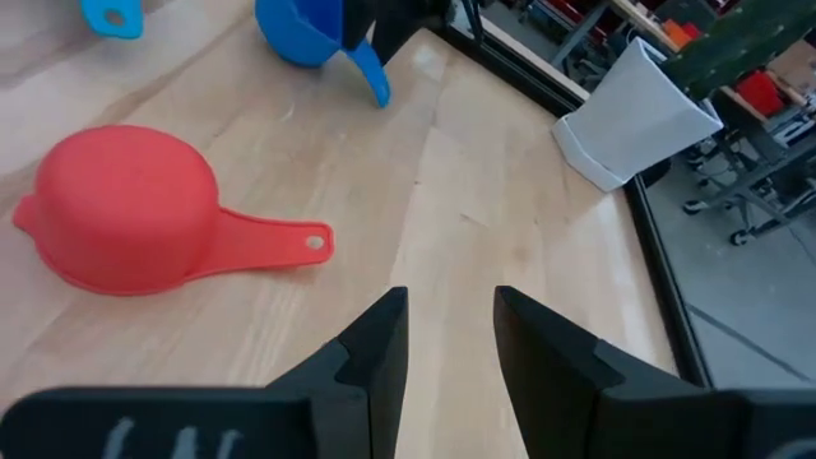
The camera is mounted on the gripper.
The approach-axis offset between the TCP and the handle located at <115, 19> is 17 cm.
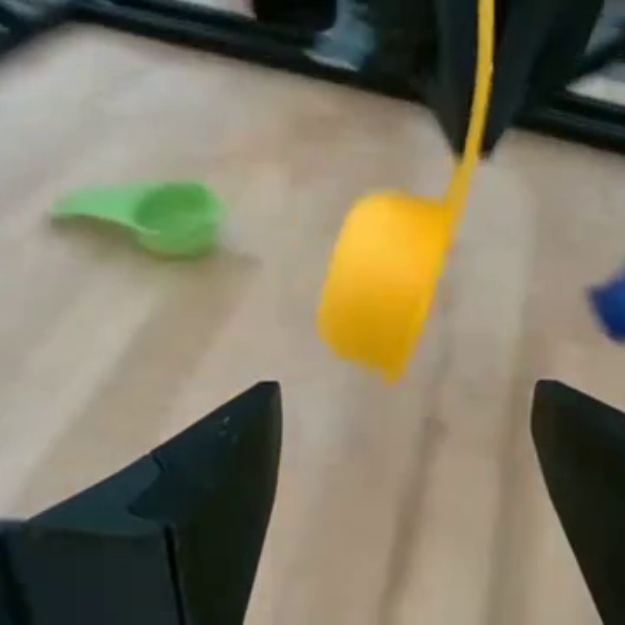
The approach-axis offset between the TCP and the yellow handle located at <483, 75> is 8 cm.
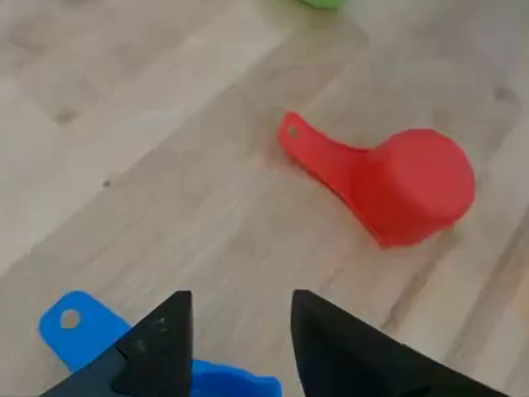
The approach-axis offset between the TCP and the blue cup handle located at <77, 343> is 7 cm.
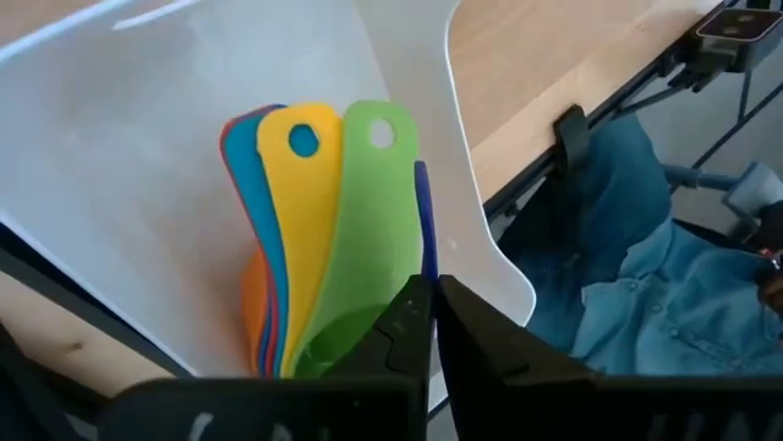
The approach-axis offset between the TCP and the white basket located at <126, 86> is 7 cm.
